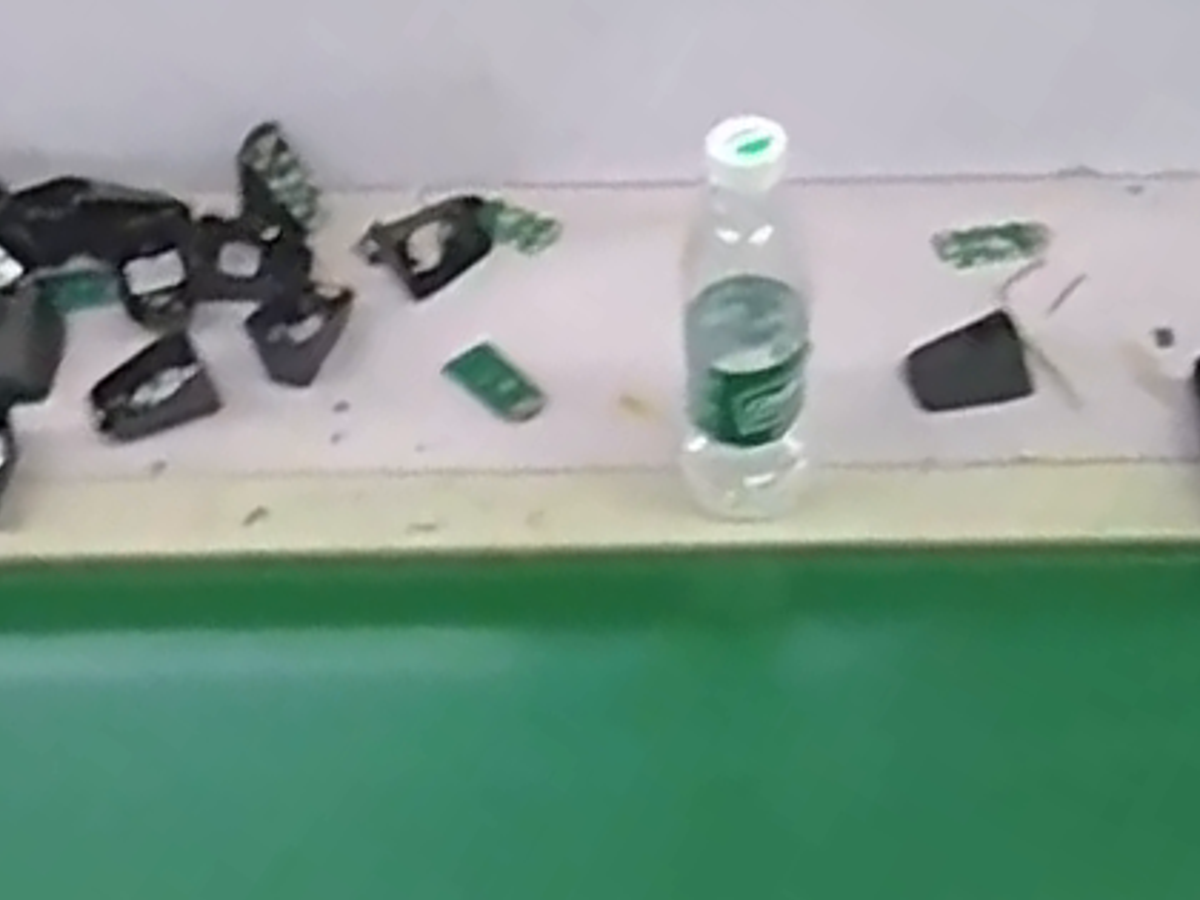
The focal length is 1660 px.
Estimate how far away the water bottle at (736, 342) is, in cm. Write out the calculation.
Opposite edges: (749, 113), (744, 519)
Actual span: about 19.4 cm
Apparent span = sqrt((749 - 744)^2 + (519 - 113)^2) = 406 px
Depth = focal length * actual span / apparent span = 1660 * 19.4 / 406 = 79.3 cm
